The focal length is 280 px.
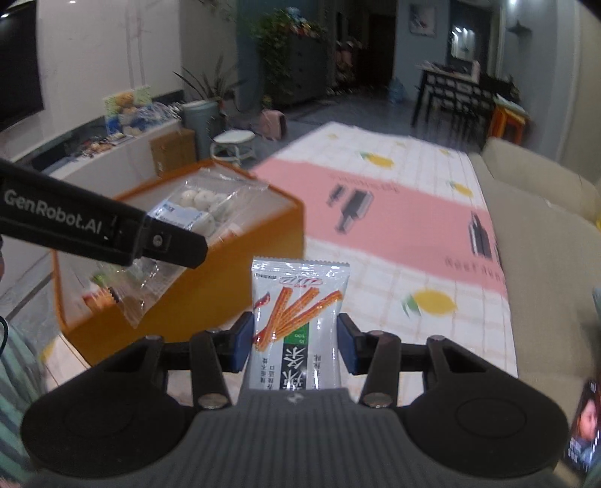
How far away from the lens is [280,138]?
2057 millimetres

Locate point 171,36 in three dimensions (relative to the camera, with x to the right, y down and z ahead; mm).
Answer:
(-902, -1563, 1411)

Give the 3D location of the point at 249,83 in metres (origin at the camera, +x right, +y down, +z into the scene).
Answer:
(-0.489, -1.760, 2.472)

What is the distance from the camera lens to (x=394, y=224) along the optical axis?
494 mm

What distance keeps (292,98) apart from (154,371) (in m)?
3.289

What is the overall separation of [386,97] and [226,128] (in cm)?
369.4

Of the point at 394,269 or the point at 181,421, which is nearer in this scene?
the point at 181,421

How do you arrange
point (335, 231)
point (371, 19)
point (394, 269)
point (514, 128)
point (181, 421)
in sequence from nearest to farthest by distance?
point (181, 421)
point (394, 269)
point (335, 231)
point (514, 128)
point (371, 19)

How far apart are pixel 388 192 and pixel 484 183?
387mm

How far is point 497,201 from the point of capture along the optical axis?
59.8 cm

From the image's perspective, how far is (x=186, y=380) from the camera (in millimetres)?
265

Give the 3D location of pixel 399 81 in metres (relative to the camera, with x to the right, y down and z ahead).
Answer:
(1.788, -2.999, 3.954)

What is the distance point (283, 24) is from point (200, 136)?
5.875 ft

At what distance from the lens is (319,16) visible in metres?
3.113

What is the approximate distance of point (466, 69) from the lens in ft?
10.756

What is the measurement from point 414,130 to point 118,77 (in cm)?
285.8

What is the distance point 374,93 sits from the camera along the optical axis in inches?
174.20

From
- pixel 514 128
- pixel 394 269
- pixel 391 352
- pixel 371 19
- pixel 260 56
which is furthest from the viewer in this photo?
pixel 371 19

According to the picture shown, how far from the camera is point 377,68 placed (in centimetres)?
433.4

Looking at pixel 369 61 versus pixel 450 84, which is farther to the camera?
pixel 369 61

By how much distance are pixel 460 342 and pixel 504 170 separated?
79.8 cm

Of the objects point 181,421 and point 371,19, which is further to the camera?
point 371,19

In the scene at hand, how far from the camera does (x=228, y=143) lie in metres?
1.550
